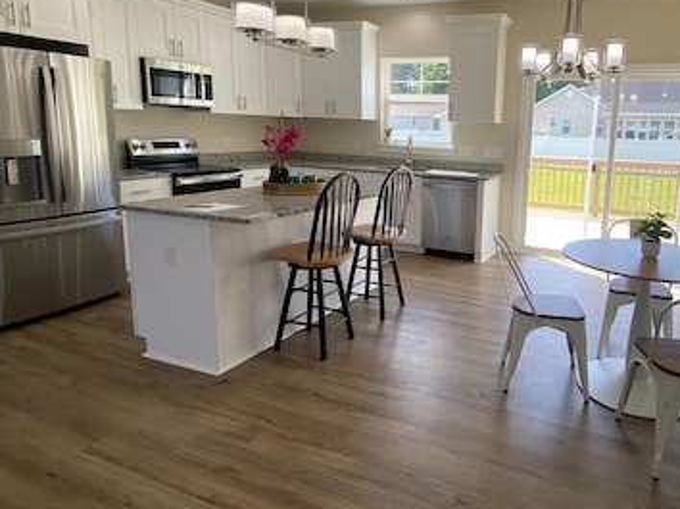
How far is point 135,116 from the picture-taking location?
524 cm

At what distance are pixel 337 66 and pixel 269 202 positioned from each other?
10.7 feet

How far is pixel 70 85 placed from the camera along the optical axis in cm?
392

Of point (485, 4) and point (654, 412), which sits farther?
point (485, 4)

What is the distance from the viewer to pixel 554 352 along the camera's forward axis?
10.2 ft

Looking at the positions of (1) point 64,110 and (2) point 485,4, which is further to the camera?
(2) point 485,4

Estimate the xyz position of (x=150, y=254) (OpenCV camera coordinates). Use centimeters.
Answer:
(-103, -2, 320)

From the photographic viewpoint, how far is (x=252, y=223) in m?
2.94

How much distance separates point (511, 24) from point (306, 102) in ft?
8.58

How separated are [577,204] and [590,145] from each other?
0.67 metres

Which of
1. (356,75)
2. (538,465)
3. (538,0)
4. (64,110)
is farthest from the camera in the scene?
(356,75)

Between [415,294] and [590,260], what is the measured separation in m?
1.99

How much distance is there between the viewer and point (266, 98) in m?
6.10

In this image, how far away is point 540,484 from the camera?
79.6 inches

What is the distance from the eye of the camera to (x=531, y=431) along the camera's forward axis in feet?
7.76

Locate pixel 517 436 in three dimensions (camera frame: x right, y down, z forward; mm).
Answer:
(861, 867, 2332)

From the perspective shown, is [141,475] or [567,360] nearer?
[141,475]

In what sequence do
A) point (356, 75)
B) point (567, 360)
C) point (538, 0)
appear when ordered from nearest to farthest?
point (567, 360)
point (538, 0)
point (356, 75)

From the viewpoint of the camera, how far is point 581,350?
247cm

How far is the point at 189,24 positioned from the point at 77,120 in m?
1.78

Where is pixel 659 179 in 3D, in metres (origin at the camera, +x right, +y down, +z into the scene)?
(3.31, -0.77, 4.58)

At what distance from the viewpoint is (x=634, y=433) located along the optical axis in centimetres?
226

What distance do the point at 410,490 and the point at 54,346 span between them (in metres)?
2.59
